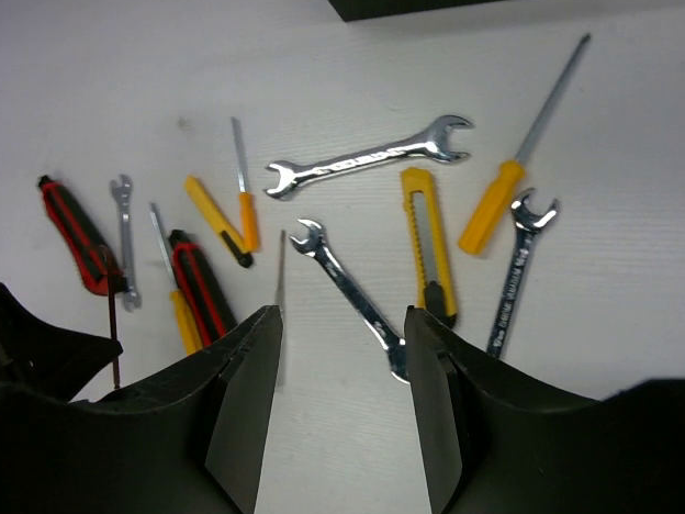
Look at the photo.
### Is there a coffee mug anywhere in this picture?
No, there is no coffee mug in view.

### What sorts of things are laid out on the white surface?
Wrenches, screwdrivers, utility knives, red-and-black handled tools

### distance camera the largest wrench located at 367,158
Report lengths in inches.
13.3 inches

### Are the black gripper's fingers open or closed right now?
The gripper is open, with a clear gap between its fingers.

